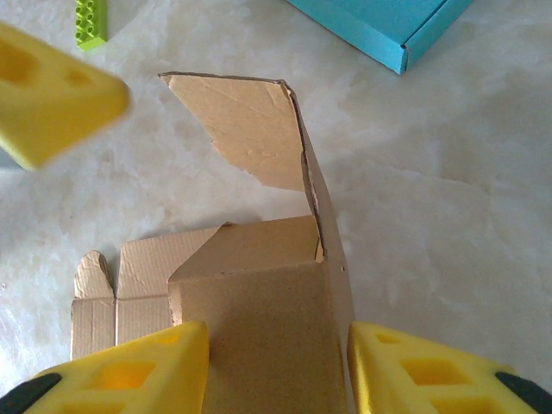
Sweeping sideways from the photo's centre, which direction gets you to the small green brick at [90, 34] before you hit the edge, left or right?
left
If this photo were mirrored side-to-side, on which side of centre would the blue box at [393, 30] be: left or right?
left
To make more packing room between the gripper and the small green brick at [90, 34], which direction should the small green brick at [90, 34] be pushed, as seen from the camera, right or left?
left
